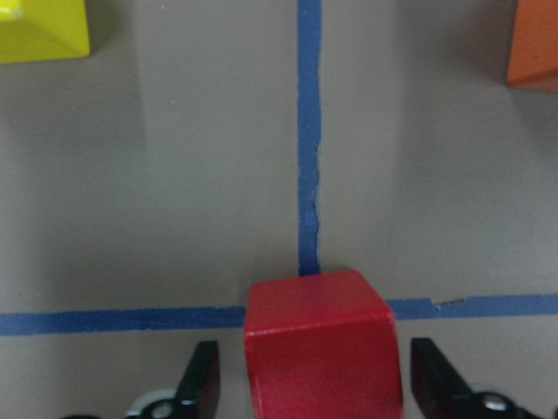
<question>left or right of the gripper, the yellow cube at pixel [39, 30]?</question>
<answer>left</answer>
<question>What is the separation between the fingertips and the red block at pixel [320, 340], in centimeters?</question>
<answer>1.7</answer>
